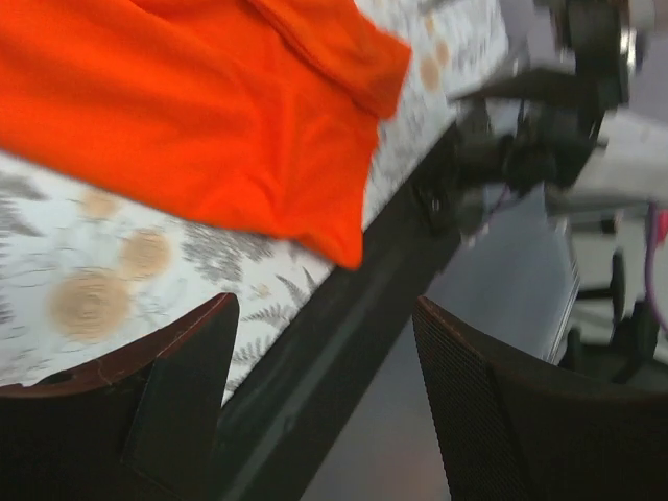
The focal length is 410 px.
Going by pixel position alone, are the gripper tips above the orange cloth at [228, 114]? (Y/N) N
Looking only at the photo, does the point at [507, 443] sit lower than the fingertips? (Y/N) Y
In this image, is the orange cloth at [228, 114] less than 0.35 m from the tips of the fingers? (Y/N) Y
